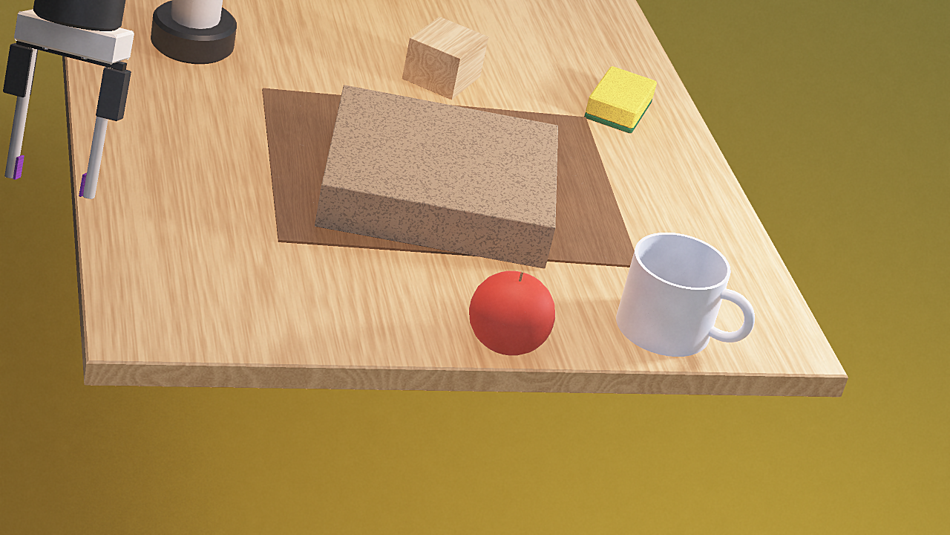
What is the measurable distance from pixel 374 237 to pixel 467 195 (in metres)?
0.099

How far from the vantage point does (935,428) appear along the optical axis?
2831 millimetres

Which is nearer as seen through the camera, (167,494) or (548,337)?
(548,337)

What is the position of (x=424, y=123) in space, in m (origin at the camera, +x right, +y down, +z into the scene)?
(-0.052, -0.146, 1.953)

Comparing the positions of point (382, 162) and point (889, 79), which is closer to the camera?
point (382, 162)

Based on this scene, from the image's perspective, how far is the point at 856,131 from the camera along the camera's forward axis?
355.1 cm

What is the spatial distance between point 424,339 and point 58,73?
163.2 centimetres

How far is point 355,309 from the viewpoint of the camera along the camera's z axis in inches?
69.23

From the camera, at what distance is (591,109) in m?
2.123

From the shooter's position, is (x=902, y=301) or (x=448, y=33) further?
(x=902, y=301)

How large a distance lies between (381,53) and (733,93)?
5.034 ft

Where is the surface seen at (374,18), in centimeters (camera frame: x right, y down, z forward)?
(-11.7, -28.9, 223.3)

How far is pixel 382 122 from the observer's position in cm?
194.0

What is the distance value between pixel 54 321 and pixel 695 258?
114.3 cm

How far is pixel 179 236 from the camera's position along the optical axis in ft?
5.908

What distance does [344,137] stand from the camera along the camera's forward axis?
1902 millimetres

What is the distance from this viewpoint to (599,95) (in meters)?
2.121

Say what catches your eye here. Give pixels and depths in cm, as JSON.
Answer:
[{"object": "block", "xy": [444, 57], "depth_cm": 208.9}, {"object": "box", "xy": [441, 177], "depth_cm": 187.5}]
